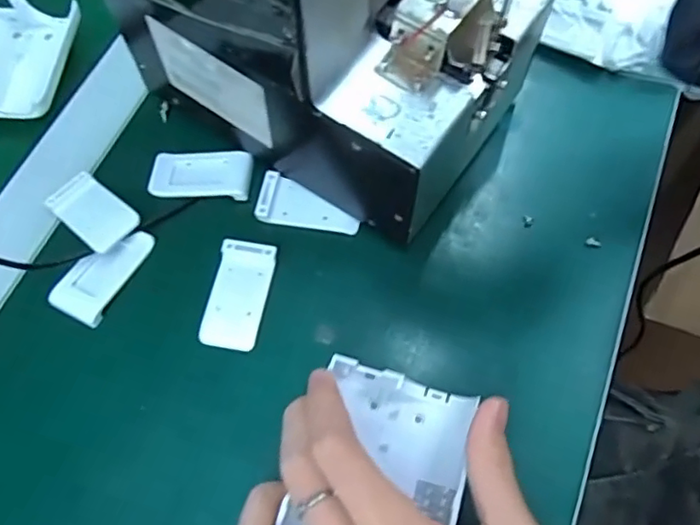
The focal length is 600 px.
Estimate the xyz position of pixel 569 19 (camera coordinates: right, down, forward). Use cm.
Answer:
(13.3, -14.7, 36.0)

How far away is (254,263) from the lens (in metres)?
0.310

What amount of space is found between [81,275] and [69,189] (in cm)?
5.5

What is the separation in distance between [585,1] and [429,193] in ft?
0.523

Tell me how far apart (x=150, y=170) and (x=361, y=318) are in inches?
5.83

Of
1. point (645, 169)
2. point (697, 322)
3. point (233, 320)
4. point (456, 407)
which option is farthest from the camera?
point (697, 322)

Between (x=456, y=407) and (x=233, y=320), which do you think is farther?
(x=233, y=320)

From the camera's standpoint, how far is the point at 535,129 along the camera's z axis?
34.4cm

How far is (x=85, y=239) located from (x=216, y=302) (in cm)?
7.7

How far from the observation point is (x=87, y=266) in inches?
12.21

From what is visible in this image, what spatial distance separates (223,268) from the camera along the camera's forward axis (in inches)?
12.17

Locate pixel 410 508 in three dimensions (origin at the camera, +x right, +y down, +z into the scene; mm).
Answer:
(22, 88, 214)

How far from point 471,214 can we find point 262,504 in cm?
18.1

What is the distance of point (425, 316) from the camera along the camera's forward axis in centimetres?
30.9

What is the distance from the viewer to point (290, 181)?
328 mm

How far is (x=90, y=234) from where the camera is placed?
309 mm

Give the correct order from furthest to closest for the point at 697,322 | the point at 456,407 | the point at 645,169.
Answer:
the point at 697,322, the point at 645,169, the point at 456,407

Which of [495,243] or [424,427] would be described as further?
[495,243]

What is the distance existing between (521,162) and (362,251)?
10.5 centimetres

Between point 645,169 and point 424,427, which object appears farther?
point 645,169

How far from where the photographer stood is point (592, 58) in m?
0.351

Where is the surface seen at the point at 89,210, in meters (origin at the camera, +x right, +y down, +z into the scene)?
(-0.140, -0.028, 0.320)

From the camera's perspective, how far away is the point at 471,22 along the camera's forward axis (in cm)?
25.2
